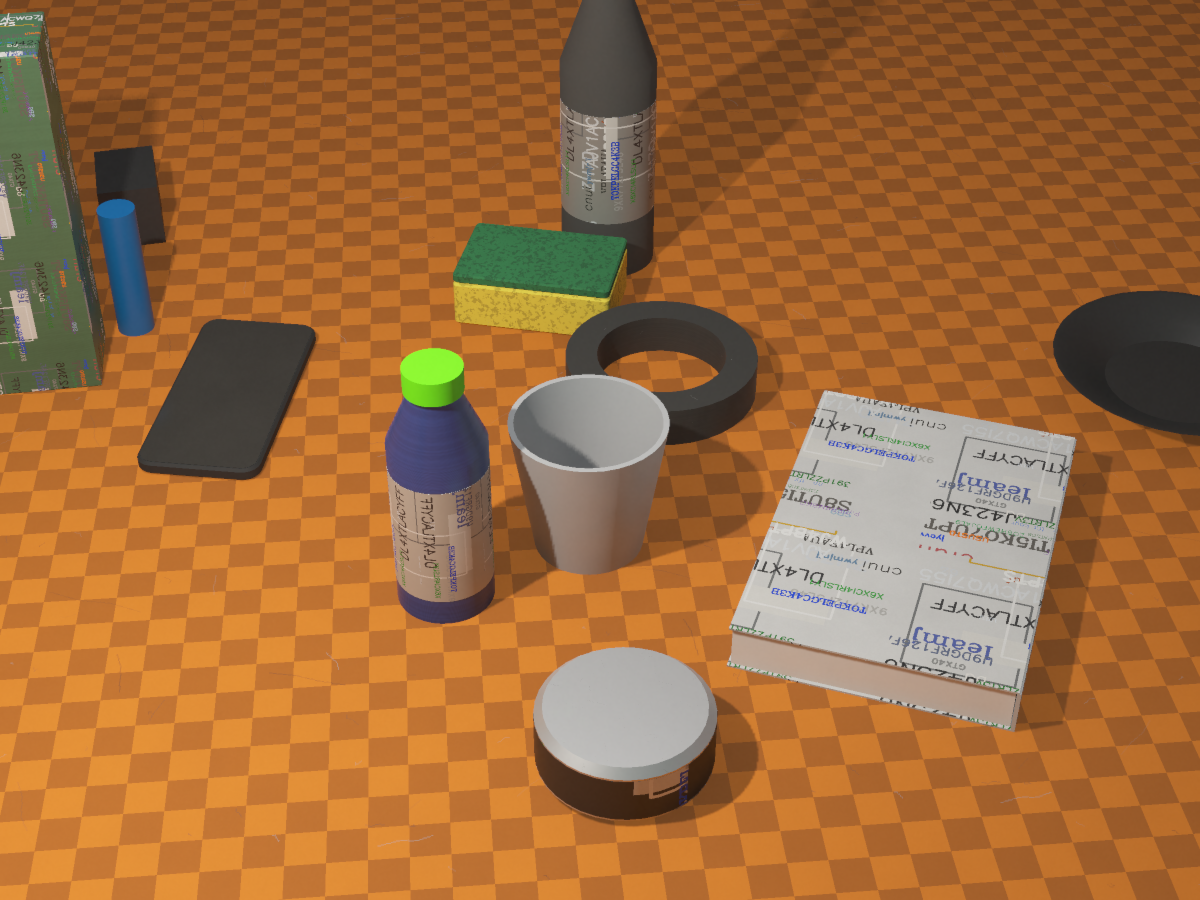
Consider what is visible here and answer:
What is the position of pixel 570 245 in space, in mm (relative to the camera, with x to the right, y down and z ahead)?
(-18, -128, 1189)

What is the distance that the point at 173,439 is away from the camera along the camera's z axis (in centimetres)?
107.8

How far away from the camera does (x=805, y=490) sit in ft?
3.328

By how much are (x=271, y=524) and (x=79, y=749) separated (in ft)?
0.587

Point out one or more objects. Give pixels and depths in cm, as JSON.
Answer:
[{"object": "cup", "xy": [588, 500], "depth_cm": 95.7}, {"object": "block", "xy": [134, 186], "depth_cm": 123.5}]

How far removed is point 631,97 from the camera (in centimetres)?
115.2

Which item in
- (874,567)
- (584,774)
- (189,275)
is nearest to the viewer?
(584,774)

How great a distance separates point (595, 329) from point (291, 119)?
1.252ft

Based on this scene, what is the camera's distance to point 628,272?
1.229 meters

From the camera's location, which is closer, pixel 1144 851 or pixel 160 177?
pixel 1144 851

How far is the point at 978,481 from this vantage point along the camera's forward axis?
3.349ft

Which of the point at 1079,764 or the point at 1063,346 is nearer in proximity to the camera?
the point at 1079,764

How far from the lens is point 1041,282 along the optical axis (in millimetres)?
1224

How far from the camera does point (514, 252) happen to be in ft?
3.880

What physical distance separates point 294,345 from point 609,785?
41.7 cm

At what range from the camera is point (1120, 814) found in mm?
870

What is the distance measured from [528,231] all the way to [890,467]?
304 millimetres

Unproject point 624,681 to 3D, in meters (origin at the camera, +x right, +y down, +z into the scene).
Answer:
(0.011, 0.108, 0.888)
